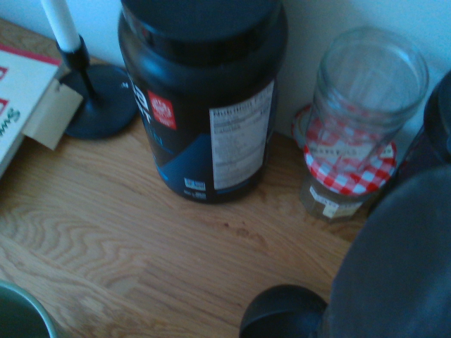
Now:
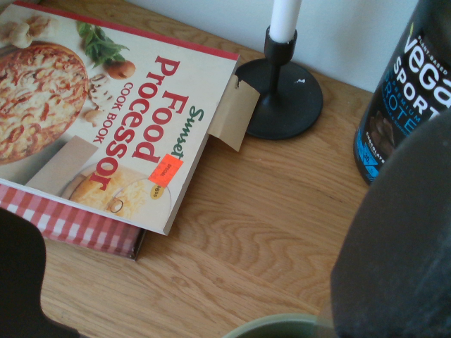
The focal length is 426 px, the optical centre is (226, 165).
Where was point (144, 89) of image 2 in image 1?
out of view
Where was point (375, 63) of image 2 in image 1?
hidden
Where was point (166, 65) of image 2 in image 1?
out of view
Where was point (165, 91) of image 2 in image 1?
out of view
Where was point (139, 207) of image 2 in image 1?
out of view
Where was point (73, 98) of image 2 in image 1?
out of view
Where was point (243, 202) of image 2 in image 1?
[54, 195]
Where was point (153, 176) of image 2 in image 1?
out of view
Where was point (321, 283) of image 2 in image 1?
[108, 264]
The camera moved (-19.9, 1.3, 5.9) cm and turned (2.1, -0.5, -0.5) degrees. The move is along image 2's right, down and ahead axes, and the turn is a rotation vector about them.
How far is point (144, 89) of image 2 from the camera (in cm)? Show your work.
Same point in image 1: out of view, so can't triangulate
Depth ≈ 43.0 cm
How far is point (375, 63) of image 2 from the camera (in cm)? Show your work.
Same point in image 1: hidden, so can't triangulate
Depth ≈ 43.5 cm
